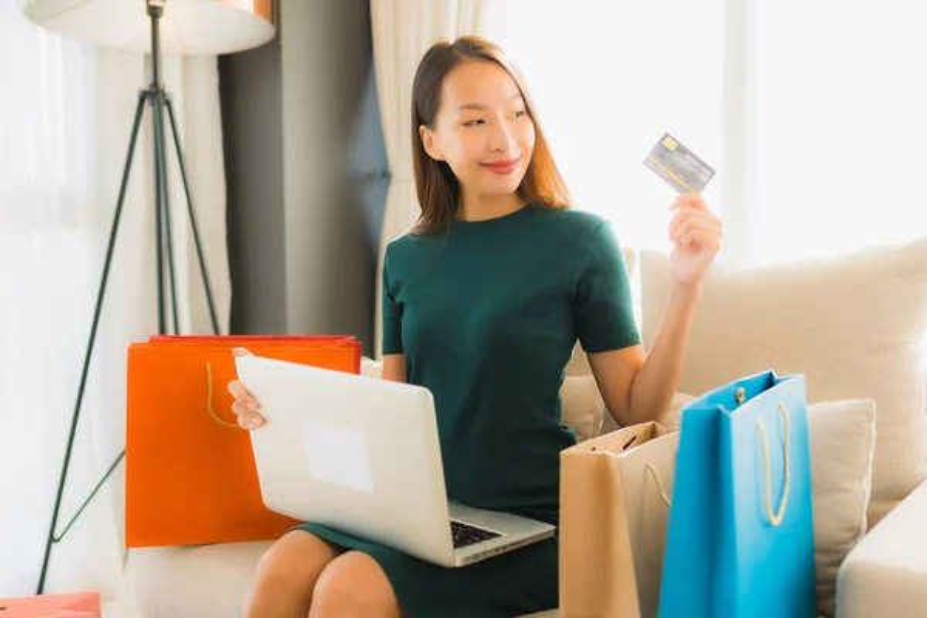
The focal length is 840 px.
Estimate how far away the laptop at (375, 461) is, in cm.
103.5
